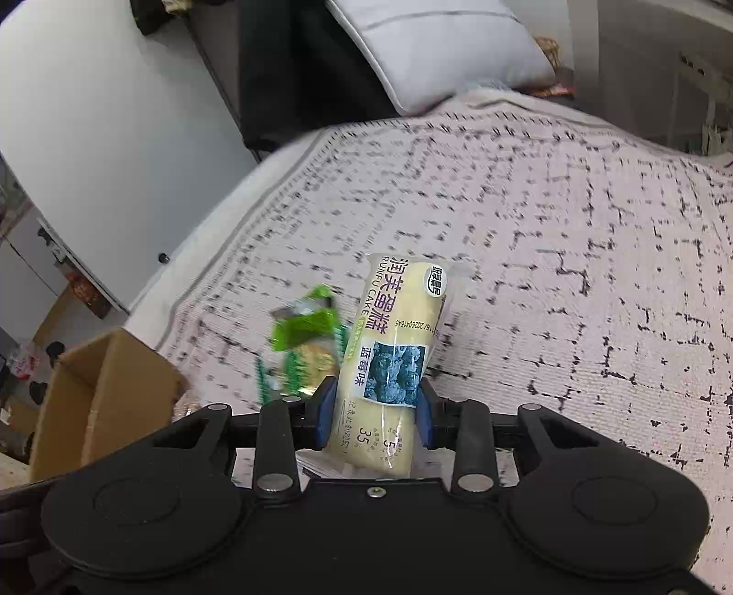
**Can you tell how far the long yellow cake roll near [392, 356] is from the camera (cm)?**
13.4 centimetres

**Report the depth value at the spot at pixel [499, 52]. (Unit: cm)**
43.3 centimetres

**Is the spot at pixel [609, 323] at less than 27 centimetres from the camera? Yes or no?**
yes

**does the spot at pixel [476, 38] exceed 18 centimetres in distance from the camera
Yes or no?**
yes

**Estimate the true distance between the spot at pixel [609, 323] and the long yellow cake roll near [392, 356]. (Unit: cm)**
15.5 centimetres

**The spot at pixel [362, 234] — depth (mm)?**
322 millimetres

